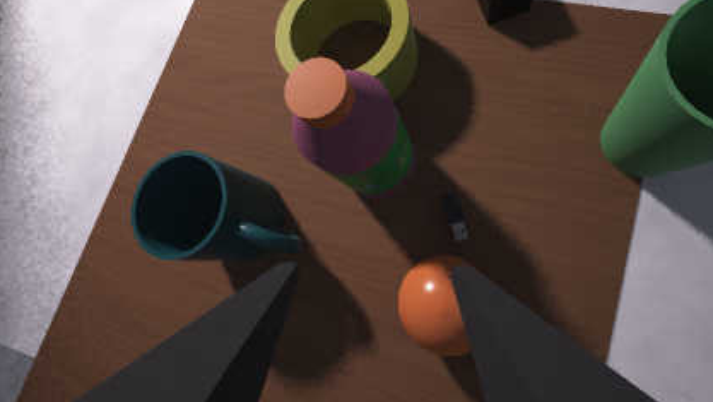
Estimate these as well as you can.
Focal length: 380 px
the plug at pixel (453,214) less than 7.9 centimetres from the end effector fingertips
no
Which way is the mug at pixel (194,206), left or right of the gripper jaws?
left
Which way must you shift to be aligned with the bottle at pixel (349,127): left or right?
left
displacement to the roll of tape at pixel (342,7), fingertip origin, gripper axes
left 2.8 centimetres, up 13.4 centimetres and forward 18.8 centimetres
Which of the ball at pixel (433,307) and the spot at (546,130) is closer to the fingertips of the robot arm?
the ball at pixel (433,307)
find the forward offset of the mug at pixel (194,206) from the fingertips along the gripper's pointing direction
about 13.5 centimetres
